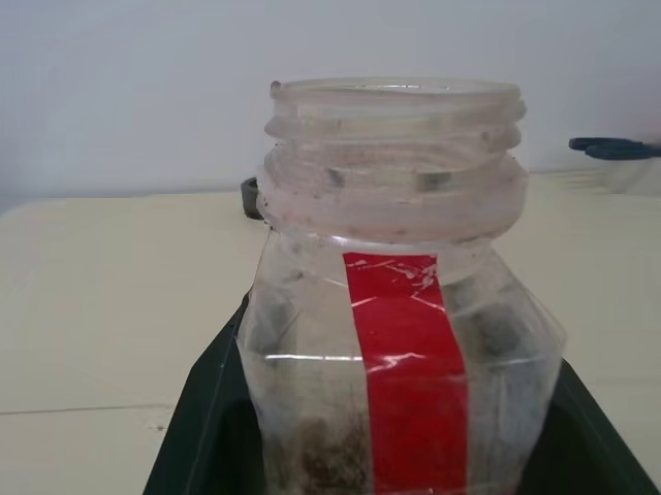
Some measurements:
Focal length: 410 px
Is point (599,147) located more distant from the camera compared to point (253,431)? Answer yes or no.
Yes
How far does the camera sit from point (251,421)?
About 6.3cm
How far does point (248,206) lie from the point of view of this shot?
About 35.9cm
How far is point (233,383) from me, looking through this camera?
About 6.5cm
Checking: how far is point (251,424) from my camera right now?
About 6.3cm
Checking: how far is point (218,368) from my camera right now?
About 6.9cm
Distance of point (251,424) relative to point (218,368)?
About 1.1cm
